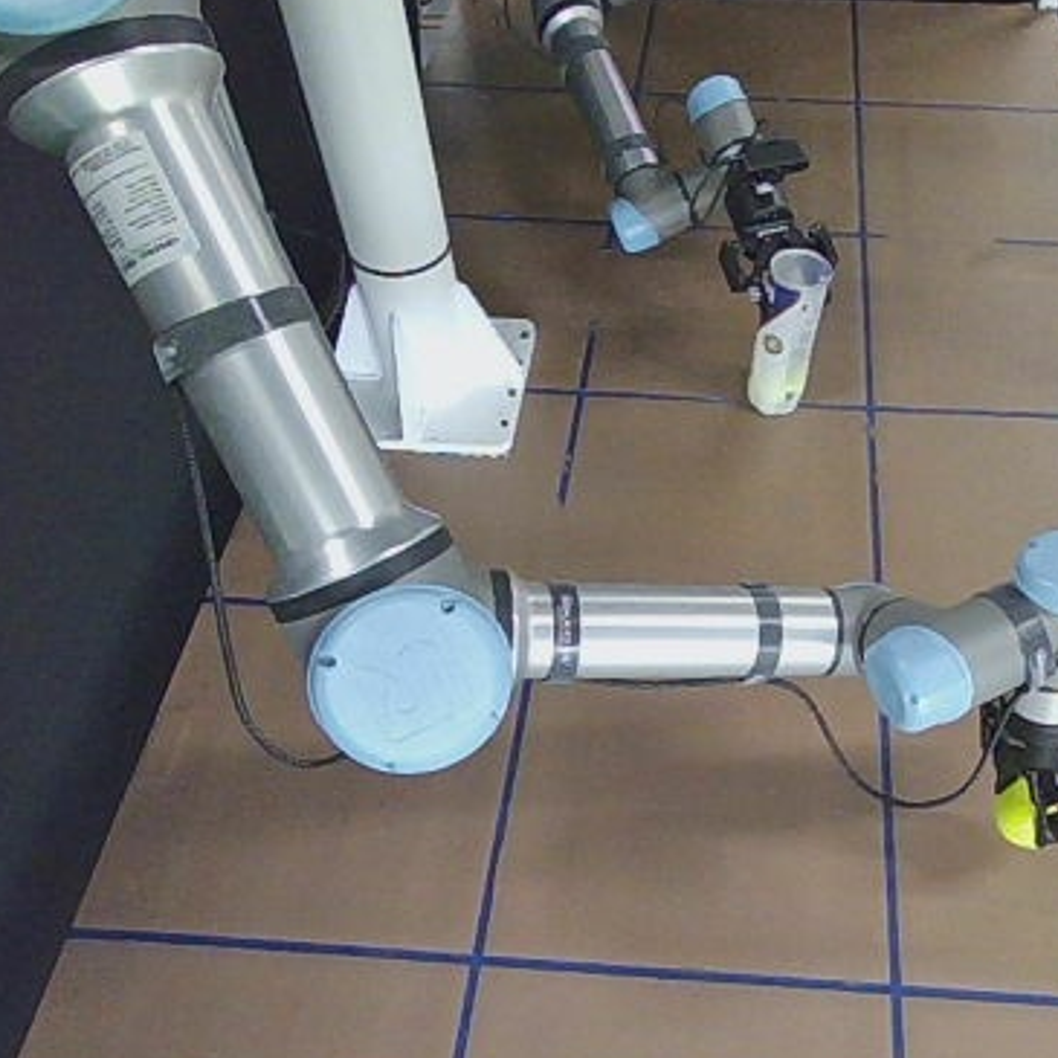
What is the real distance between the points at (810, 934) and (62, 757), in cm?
82.7
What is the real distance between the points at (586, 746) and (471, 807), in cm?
13.9
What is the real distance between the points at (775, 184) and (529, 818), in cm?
82.6
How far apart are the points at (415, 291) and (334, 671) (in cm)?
83.3
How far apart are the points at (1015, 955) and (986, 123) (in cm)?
152.5
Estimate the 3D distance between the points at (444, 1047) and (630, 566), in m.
0.590
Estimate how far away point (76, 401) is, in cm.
110.9
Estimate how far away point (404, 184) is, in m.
1.183
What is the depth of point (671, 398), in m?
1.480
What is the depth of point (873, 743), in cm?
116.3
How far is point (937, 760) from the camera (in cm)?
115.0
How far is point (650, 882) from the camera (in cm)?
106.9
